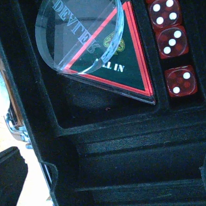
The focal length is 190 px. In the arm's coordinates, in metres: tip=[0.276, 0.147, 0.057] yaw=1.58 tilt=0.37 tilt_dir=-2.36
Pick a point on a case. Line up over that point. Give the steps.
Case: at (115, 139)
Going straight down, the gripper lands at: (127, 129)
Offset right in the image ≈ -0.010 m
Offset up in the image ≈ -0.010 m
Image right, in the arm's axes = (cos(yaw), sin(yaw)) = (cos(1.58), sin(1.58)) = (-0.009, 1.000)
Image up, in the arm's axes = (-sin(yaw), cos(yaw)) = (-1.000, -0.009)
Move = offset right * image right + offset up * image up = -0.010 * (-0.009, 1.000) + (-0.010) * (-1.000, -0.009) = (0.010, -0.010) m
New position = tip + move = (0.276, 0.147) + (0.010, -0.010) = (0.286, 0.137) m
Distance to move = sqrt(0.010^2 + (-0.010)^2) = 0.014 m
Lined up to begin with (within 0.02 m)? 0.014 < 0.02, so yes
